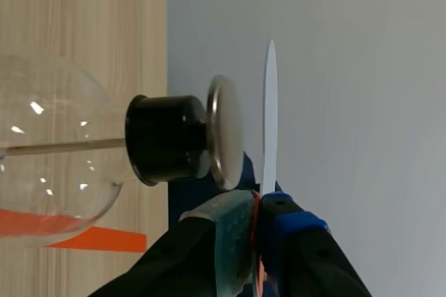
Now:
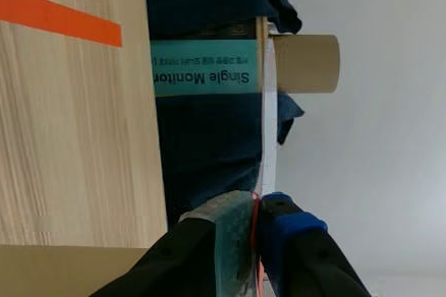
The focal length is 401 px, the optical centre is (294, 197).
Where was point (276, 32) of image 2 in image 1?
hidden
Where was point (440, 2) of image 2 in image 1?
[418, 186]
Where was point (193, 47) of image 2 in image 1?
hidden
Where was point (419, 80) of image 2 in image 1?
[411, 252]
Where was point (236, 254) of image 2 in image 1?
on the gripper
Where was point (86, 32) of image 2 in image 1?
[120, 245]
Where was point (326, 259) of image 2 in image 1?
on the gripper
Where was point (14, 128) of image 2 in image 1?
out of view
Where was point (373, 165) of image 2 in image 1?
out of view
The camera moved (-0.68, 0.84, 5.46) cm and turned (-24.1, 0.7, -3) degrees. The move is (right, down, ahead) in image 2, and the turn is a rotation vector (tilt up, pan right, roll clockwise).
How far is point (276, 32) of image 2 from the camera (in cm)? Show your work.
In image 1: hidden, so can't triangulate
Estimated depth ≈ 53.1 cm
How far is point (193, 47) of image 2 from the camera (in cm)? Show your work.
In image 1: hidden, so can't triangulate
Estimated depth ≈ 48.8 cm
